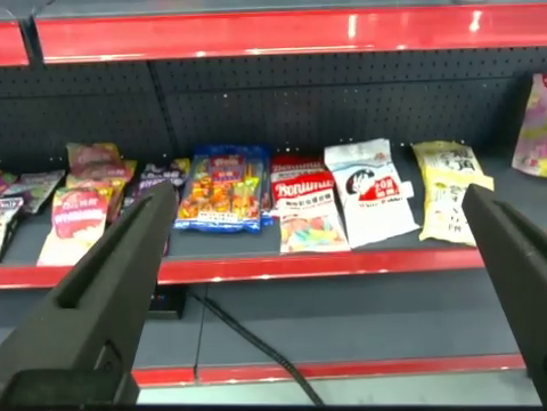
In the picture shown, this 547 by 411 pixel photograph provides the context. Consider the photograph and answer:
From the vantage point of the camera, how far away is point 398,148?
2.784 ft

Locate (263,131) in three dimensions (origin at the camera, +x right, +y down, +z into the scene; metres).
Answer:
(-0.019, -0.160, 0.828)

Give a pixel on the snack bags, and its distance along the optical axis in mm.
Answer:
[362, 195], 707 mm

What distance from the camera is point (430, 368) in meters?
0.932

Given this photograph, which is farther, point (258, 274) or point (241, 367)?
point (241, 367)

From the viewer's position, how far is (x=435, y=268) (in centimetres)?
68.4

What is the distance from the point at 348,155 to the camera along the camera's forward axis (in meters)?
0.764

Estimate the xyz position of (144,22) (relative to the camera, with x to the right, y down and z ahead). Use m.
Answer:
(-0.126, -0.179, 0.378)

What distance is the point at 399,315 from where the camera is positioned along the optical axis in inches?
38.87

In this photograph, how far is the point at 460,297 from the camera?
1.005 meters

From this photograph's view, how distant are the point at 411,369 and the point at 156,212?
3.286ft

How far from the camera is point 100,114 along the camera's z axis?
0.805 metres

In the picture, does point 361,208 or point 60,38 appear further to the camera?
point 361,208

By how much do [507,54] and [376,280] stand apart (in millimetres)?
633

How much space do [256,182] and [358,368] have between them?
54.6 centimetres

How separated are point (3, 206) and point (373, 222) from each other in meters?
0.713

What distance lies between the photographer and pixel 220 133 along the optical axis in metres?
0.830

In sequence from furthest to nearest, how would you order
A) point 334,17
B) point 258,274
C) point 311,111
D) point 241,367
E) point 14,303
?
point 14,303 → point 241,367 → point 311,111 → point 258,274 → point 334,17
